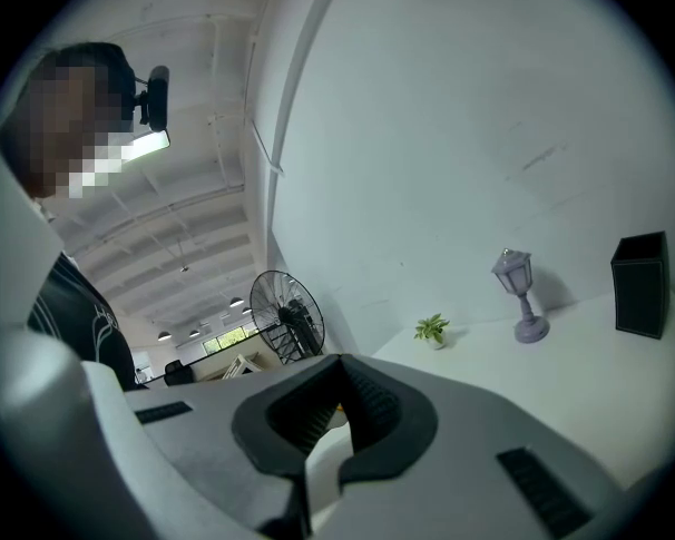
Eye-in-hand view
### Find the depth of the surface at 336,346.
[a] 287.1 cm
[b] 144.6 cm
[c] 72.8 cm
b

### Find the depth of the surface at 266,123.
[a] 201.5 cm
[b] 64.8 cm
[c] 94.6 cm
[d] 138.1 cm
c

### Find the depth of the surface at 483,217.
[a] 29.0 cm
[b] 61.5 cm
a

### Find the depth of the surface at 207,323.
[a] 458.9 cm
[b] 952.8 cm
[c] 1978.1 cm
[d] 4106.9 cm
a

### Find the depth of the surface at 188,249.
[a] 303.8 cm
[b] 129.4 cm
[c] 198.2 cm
a

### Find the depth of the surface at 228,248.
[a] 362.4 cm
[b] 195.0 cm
a

